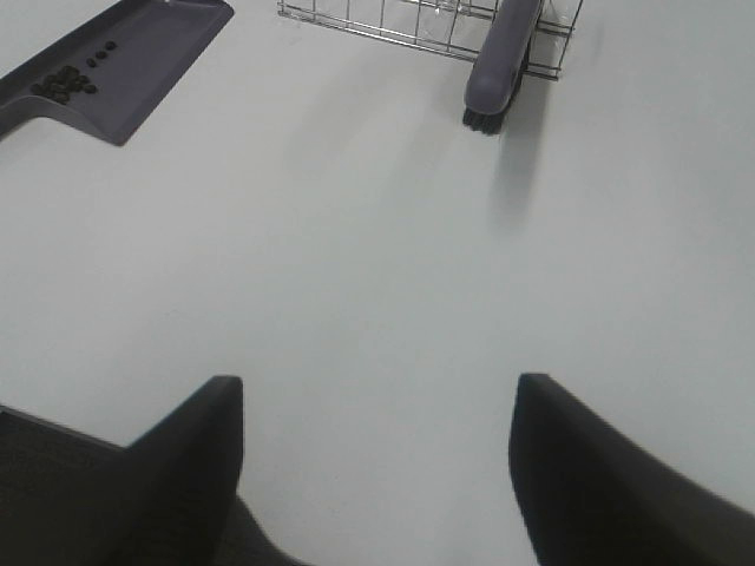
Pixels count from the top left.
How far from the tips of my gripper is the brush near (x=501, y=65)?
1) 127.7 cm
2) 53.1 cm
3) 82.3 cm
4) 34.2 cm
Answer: 4)
